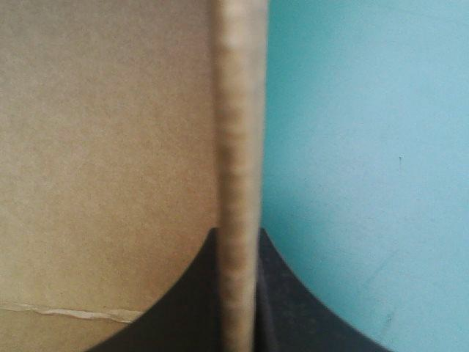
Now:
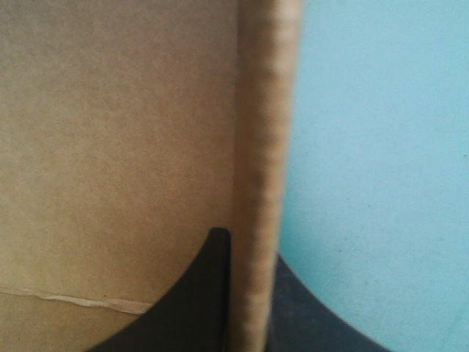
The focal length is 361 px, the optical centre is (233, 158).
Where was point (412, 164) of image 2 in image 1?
[355, 156]
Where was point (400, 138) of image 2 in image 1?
[349, 135]
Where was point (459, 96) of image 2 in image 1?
[400, 109]
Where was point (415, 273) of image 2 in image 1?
[342, 235]
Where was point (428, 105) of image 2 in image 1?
[374, 114]
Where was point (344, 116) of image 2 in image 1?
[310, 115]
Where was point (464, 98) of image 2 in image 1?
[404, 111]
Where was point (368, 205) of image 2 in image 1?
[316, 182]
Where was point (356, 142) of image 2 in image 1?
[315, 135]
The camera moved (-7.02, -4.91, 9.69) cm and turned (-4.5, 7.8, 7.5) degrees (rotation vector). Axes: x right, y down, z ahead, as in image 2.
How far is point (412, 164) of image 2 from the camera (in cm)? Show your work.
In image 1: (355, 156)
Lens distortion: small
With the camera's turn undone = (355, 156) rotated by (4.5, -7.8, -7.5) degrees = (300, 116)
Shift in x = 300 - 412 = -112 px
Pixels from centre = 300 - 233 = 67 px
Depth = (focal length × move right - pixels from centre × move ahead) / shift = (361 × (-7.02) - 67 × 9.69) / (-112) = (-2534.22 - 649.23) / (-112) = -3183.45 / (-112) = 28.4 cm
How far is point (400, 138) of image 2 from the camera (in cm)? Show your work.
In image 1: (349, 135)
Lens distortion: small
With the camera's turn undone = (349, 135) rotated by (4.5, -7.8, -7.5) degrees = (292, 96)
Shift in x = 292 - 400 = -108 px
Pixels from centre = 292 - 233 = 59 px
Depth = (focal length × move right - pixels from centre × move ahead) / shift = (361 × (-7.02) - 59 × 9.69) / (-108) = (-2534.22 - 571.71) / (-108) = -3105.93 / (-108) = 28.8 cm
